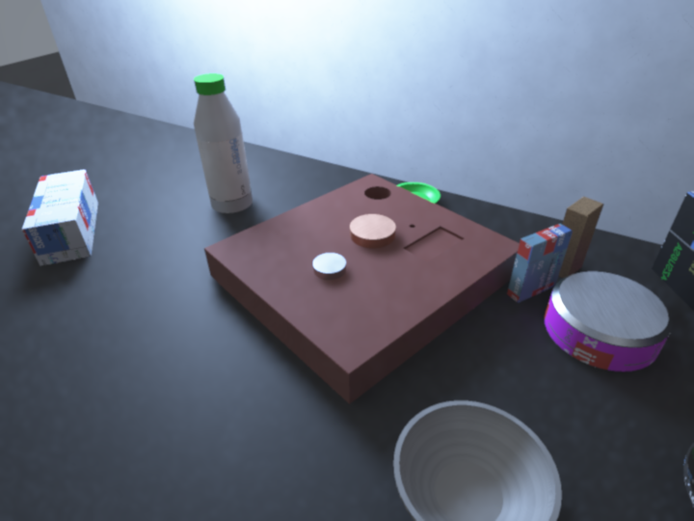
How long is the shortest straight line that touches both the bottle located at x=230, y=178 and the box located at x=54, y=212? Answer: about 0.128 metres
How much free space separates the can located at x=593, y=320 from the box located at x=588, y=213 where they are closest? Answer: about 0.026 metres
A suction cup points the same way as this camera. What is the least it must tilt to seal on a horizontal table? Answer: about 53 degrees
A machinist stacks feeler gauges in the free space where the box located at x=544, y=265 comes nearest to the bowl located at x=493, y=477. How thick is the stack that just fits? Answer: about 0.141 metres
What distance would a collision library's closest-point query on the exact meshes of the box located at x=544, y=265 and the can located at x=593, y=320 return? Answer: about 0.017 metres
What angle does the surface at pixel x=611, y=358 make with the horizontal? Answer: about 90 degrees
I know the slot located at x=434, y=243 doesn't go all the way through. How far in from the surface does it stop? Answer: about 0.003 metres
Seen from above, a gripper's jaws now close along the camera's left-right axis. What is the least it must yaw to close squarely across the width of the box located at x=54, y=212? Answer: about 19 degrees
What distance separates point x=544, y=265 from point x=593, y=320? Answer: about 0.070 metres
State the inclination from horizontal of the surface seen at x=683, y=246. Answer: about 90 degrees
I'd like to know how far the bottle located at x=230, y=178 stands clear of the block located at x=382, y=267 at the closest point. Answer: about 0.083 metres
